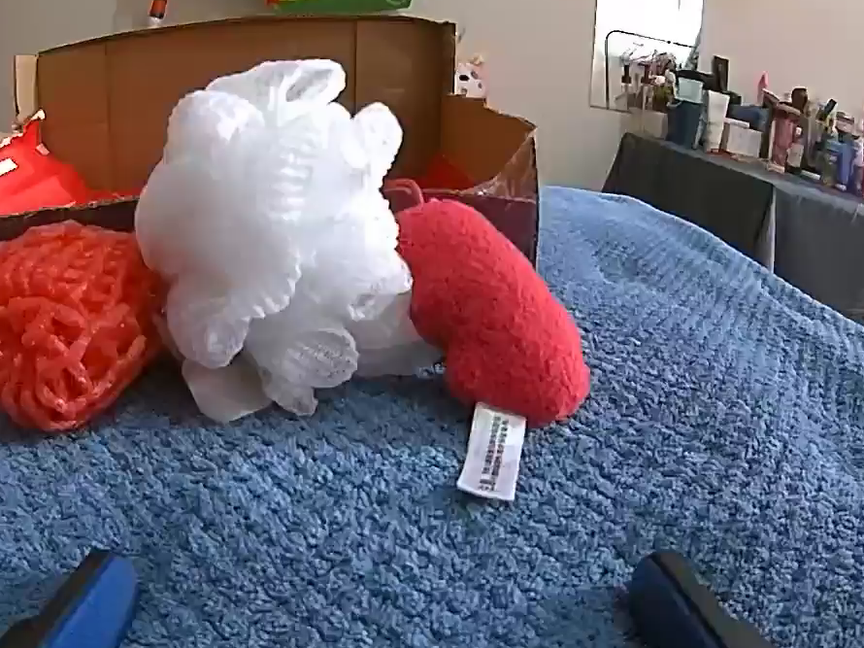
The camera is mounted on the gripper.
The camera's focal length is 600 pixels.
**Question:** Locate the nubby blue terry blanket and estimate the distance from the camera (m).
**Answer:** (721, 453), 0.145 m

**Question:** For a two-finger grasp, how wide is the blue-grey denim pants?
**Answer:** not in view

**Question:** open gripper how much for the red fuzzy plush cushion?
**Answer:** 0.037 m

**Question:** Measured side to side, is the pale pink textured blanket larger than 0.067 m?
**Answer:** no pale pink textured blanket in this image

